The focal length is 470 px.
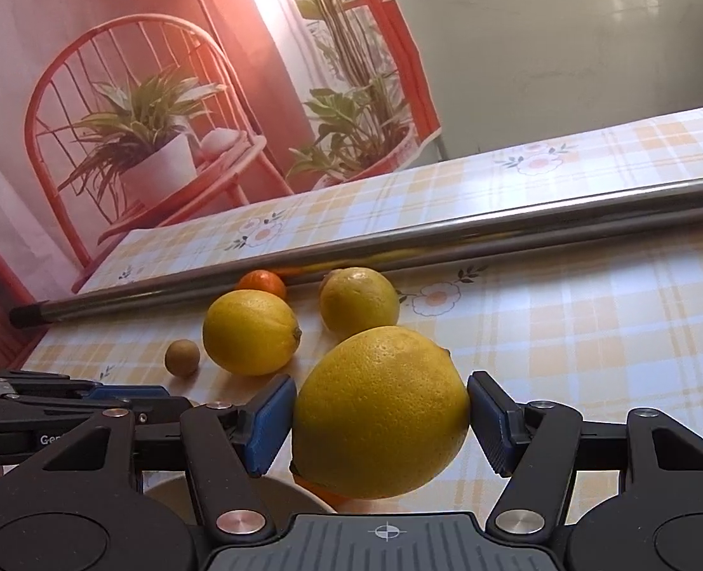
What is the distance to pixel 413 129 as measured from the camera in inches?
44.82

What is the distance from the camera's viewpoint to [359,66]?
99.3cm

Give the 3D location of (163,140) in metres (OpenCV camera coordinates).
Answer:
(-0.331, -0.249, 0.757)

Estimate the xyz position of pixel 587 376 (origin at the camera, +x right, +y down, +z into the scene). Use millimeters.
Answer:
(112, 44, 205)

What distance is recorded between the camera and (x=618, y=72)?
108.3 cm

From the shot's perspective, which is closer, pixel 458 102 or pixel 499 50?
pixel 499 50

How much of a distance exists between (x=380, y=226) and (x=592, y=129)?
45.33 inches

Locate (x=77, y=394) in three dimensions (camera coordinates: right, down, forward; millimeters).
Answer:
(-160, 64, 239)

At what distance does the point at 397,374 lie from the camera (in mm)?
118

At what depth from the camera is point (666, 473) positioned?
0.197 ft

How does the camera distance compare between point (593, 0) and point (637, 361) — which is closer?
point (637, 361)

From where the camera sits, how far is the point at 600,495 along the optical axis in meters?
0.158

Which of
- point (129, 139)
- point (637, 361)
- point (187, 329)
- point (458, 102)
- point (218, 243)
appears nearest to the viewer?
point (637, 361)

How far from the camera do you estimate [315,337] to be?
0.312 meters

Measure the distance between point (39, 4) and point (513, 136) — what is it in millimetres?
1244

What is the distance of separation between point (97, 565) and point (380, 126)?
110.2 cm

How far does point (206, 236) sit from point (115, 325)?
14.4 cm

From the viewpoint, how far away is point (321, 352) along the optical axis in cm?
29.9

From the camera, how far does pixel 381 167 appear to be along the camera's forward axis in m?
1.093

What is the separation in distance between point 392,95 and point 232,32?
0.434 m

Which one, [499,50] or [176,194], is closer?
[176,194]

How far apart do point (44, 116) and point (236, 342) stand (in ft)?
2.032

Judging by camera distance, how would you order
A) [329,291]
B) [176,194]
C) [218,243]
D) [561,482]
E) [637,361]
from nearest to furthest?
[561,482] < [637,361] < [329,291] < [218,243] < [176,194]
